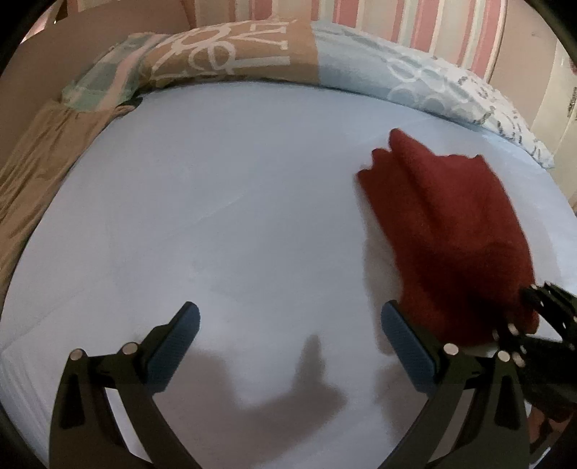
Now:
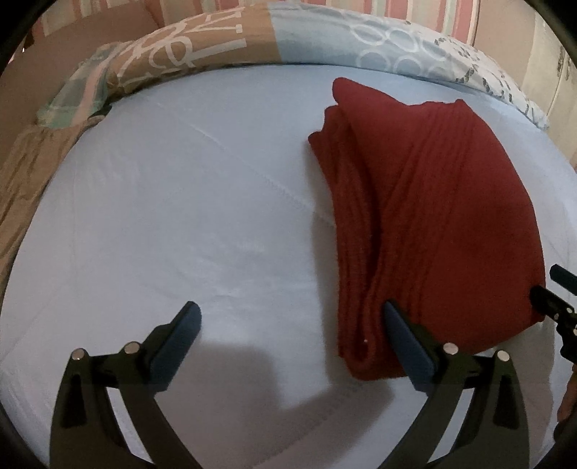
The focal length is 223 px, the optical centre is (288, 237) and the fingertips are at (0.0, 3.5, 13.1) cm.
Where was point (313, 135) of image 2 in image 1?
[362, 172]
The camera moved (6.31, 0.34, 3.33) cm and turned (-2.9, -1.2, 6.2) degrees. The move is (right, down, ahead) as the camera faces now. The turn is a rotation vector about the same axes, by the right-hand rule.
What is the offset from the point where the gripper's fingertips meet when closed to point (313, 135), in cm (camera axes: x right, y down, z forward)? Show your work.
Match in image 1: (362, 172)
Lens distortion: too large to triangulate
Depth ≈ 22.4 cm
Right of the camera ≈ 2.7 cm
Down from the camera ≈ -11.1 cm
Offset = (right, down, depth) − fingertips = (2.7, -11.1, 22.4) − (0.0, 3.5, 13.1) = (2.7, -14.6, 9.3) cm
Between the fingers? no
